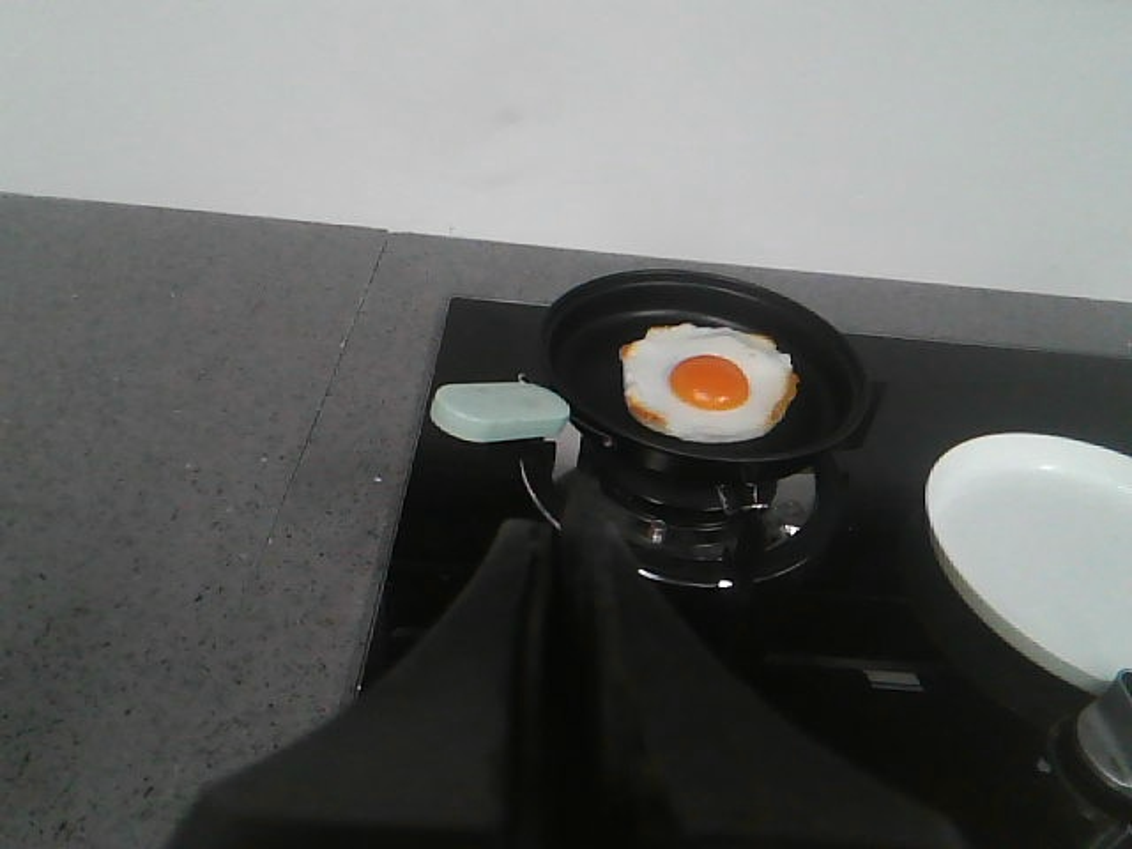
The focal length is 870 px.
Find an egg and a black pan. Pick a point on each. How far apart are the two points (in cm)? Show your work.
Egg: pixel (701, 384), depth ~ 42.9 cm
Black pan: pixel (611, 310), depth ~ 48.5 cm
Offset across the image ~ 5.9 cm
Depth offset = 48.5 - 42.9 = 5.6 cm
Straight-line distance = sqrt(offset across the image**2 + depth offset**2) = sqrt(5.9**2 + 5.6**2) = 8.1 cm
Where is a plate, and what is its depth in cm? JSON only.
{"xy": [1028, 508], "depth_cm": 48.9}
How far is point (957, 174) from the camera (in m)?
0.668
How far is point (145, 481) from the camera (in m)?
0.449
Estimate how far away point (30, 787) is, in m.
0.319
